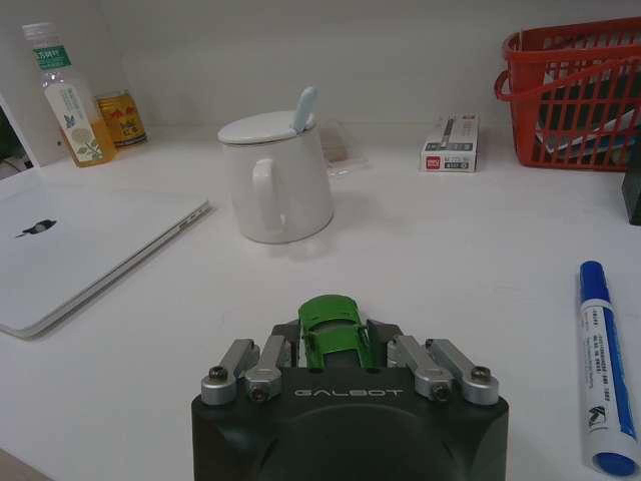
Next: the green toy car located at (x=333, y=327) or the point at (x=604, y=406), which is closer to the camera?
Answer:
It's the point at (x=604, y=406).
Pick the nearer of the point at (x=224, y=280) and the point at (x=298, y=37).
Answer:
The point at (x=224, y=280) is in front.
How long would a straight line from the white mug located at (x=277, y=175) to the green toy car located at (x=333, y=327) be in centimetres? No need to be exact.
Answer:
Somewhere around 14 centimeters.
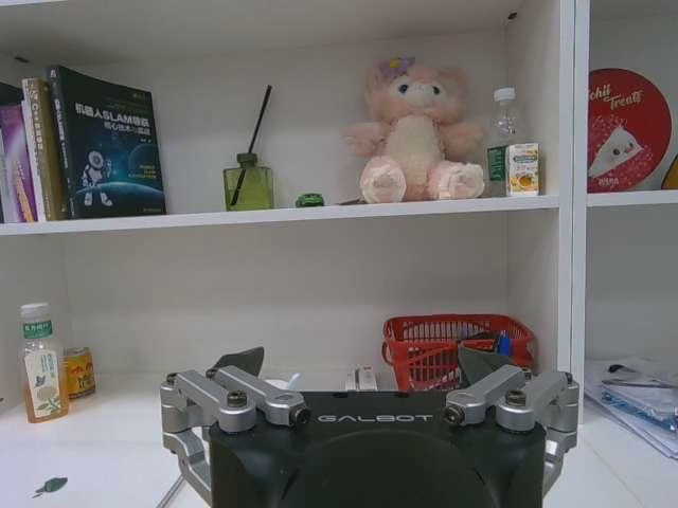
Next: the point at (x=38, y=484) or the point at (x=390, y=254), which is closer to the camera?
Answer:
It's the point at (x=38, y=484).
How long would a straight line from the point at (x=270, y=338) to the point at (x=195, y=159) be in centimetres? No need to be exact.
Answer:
Somewhere around 41 centimeters.
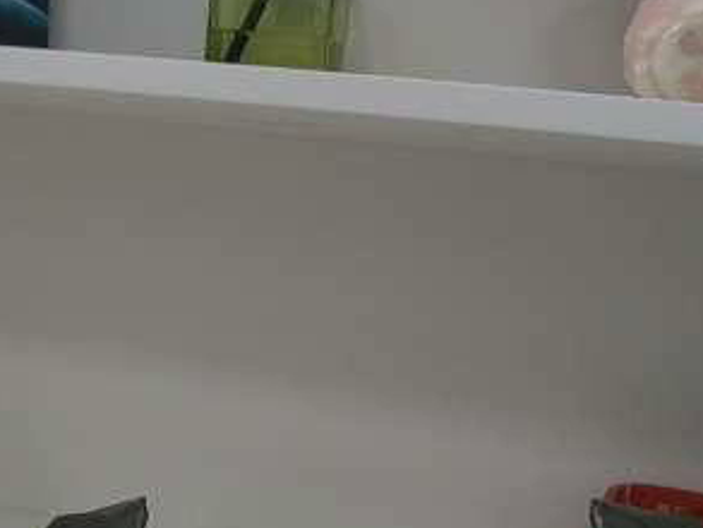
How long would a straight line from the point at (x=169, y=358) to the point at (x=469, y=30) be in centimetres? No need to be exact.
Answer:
Somewhere around 33 centimeters.
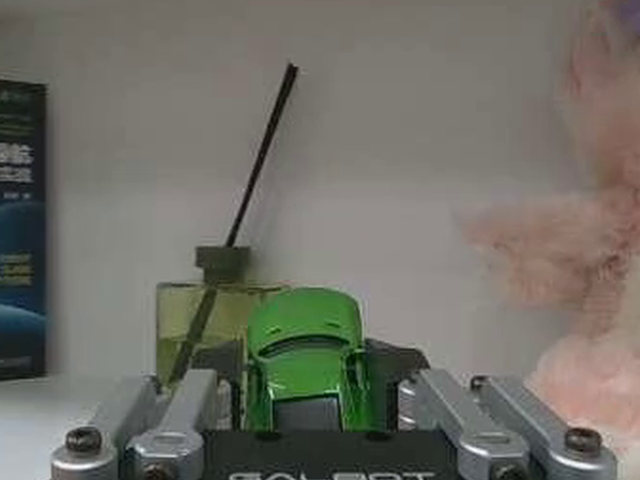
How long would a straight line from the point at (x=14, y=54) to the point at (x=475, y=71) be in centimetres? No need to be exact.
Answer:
Somewhere around 43 centimeters.
